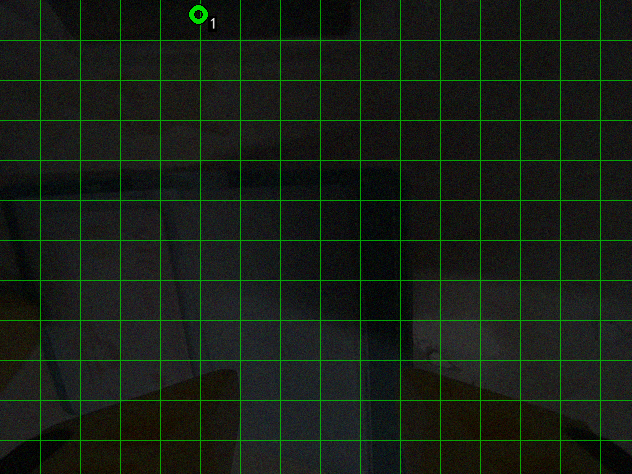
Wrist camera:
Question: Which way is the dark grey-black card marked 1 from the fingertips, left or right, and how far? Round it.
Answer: 3 centimeters left

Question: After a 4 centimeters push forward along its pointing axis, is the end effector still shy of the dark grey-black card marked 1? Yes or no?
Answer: yes

